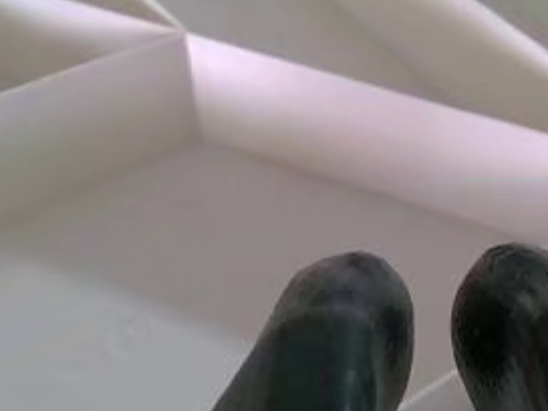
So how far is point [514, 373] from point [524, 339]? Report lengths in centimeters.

~0.4 cm

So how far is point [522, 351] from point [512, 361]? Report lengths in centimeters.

~0.3 cm

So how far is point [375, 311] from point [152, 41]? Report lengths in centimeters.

~14.0 cm

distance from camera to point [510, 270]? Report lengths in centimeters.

~8.3 cm

